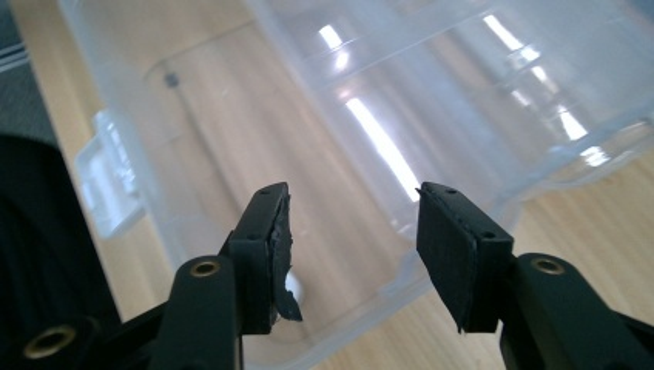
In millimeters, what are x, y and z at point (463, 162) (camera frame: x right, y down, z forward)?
(126, -21, 306)

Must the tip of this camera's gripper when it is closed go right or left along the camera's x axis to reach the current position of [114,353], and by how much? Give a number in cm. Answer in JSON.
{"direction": "left", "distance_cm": 4.7}

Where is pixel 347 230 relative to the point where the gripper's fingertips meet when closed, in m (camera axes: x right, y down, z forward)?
(0.010, 0.029, 0.170)

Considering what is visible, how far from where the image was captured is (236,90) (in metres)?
0.331

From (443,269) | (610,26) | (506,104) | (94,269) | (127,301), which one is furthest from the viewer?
(610,26)

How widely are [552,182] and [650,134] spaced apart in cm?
11.5

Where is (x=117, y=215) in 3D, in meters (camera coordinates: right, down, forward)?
(-0.133, 0.019, 0.214)

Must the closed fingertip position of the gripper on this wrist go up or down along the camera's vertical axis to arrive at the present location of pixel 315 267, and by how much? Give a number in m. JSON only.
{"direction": "down", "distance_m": 0.058}

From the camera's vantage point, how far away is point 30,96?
1.090 meters

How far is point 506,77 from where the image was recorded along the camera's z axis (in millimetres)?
339

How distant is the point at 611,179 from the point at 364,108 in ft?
0.766

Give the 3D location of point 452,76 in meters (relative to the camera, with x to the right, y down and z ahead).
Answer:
(0.129, -0.112, 0.340)

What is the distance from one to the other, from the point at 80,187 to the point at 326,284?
188 mm

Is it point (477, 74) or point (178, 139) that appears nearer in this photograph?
point (178, 139)

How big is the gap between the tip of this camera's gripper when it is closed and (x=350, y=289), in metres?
0.171

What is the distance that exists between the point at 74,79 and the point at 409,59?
34.3 centimetres

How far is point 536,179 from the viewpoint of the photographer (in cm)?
30.1

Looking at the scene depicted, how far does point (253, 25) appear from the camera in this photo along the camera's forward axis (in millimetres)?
361

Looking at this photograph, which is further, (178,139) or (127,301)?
(178,139)

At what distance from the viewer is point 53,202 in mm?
313

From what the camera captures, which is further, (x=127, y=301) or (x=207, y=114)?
(x=207, y=114)

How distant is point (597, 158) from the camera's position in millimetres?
309

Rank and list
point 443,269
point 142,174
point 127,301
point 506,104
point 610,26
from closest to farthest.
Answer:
point 443,269 → point 142,174 → point 127,301 → point 506,104 → point 610,26

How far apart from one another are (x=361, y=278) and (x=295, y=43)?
0.246m

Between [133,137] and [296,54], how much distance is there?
192 millimetres

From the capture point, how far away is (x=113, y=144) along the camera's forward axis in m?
0.202

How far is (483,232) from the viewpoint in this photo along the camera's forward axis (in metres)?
0.072
